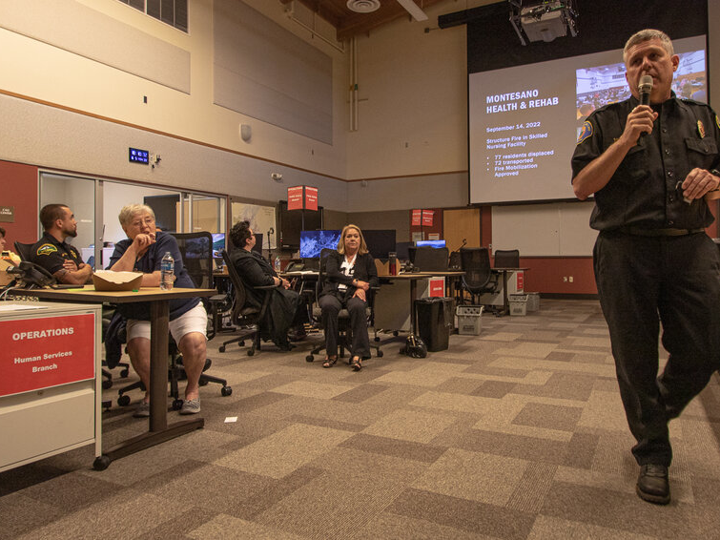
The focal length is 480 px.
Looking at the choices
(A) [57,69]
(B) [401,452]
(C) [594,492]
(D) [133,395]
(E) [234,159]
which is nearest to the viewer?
(C) [594,492]

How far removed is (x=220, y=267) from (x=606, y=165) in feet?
16.9

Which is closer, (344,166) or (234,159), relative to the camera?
(234,159)

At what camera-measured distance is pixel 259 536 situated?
1443mm

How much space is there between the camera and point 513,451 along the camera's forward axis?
80.3 inches

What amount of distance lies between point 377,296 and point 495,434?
2675 millimetres

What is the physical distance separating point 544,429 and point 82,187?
6841 millimetres

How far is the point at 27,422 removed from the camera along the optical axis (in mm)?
1730

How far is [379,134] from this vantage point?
1128cm

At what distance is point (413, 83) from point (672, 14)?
5013 millimetres

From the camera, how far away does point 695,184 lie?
1395 millimetres

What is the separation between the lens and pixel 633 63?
1539 millimetres

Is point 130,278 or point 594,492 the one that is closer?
point 594,492

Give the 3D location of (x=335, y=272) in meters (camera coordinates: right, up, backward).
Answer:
(-0.21, -0.02, -4.05)

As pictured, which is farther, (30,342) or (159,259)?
(159,259)

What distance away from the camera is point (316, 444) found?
2176mm

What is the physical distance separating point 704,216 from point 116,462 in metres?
2.39

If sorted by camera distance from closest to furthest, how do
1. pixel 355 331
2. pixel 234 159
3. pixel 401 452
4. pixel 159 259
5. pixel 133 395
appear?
1. pixel 401 452
2. pixel 159 259
3. pixel 133 395
4. pixel 355 331
5. pixel 234 159

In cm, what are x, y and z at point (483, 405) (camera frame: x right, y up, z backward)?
(70, -77, -271)

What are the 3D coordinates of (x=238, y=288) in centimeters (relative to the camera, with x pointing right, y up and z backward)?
(-97, -15, -389)

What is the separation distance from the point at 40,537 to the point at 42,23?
629cm

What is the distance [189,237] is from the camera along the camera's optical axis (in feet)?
11.3

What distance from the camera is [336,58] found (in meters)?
11.2
